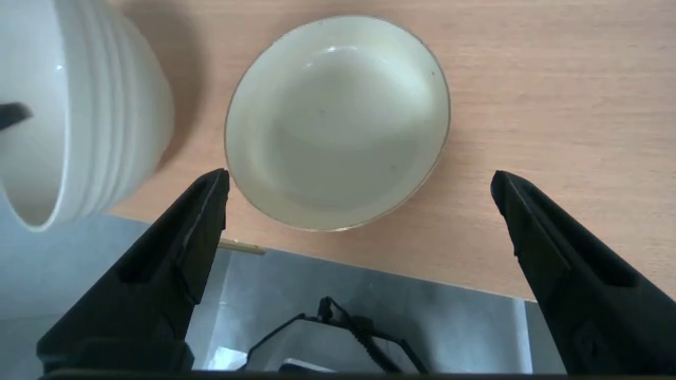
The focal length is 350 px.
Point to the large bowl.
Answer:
(73, 106)

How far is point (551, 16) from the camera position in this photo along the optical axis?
227mm

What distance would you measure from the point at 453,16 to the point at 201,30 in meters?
0.22

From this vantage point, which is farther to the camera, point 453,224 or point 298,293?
point 298,293

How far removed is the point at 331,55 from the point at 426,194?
0.12 meters

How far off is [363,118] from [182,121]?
15.3cm

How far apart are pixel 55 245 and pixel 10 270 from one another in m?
0.06

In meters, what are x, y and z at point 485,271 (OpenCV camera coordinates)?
(0.082, 0.046, 0.190)

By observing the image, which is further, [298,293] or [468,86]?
[298,293]

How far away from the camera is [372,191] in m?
0.22

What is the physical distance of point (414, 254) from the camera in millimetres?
203

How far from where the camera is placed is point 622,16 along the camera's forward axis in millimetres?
215

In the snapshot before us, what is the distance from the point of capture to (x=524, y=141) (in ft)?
0.68

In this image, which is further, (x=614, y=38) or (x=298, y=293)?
(x=298, y=293)

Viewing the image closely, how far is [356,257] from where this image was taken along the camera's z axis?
211 millimetres

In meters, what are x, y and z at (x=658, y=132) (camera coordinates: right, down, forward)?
(0.178, -0.032, 0.189)

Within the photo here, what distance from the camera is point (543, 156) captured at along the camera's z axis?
0.20 meters

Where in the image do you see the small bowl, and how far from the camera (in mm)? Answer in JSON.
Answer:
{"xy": [338, 120], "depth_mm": 244}

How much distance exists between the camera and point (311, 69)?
0.26 m
